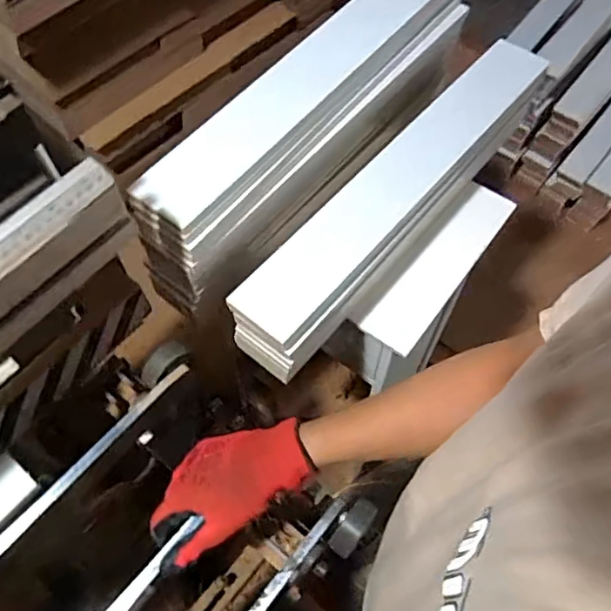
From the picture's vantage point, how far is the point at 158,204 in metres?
0.557

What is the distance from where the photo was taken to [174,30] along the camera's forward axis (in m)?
1.523

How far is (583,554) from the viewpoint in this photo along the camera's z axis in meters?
0.179

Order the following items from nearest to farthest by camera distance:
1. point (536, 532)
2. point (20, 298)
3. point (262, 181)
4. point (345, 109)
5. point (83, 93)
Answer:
point (536, 532), point (20, 298), point (262, 181), point (345, 109), point (83, 93)

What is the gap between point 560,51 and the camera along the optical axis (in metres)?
1.545

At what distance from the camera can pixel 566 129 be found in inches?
61.36

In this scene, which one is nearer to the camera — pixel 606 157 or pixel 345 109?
pixel 345 109

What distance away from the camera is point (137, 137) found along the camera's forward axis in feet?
5.133

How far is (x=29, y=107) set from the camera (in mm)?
1360

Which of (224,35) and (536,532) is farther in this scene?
(224,35)

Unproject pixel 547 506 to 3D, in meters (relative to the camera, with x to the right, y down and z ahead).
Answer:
(0.094, 0.078, 0.217)

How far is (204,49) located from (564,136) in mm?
1060

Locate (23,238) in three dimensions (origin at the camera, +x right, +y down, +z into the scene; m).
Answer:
(-0.208, -0.050, 0.415)

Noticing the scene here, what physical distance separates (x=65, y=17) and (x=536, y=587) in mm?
1416

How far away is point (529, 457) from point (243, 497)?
0.311m

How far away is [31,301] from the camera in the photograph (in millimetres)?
453

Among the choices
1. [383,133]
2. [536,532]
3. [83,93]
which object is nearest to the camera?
[536,532]

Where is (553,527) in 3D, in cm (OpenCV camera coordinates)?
(9.0, 8.0, 20.4)

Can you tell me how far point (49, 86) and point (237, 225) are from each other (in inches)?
40.30

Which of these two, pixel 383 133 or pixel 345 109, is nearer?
pixel 345 109

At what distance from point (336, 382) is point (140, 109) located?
39.17 inches

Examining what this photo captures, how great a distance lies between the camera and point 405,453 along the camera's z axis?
19.80 inches

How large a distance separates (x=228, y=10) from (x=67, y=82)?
0.523 meters
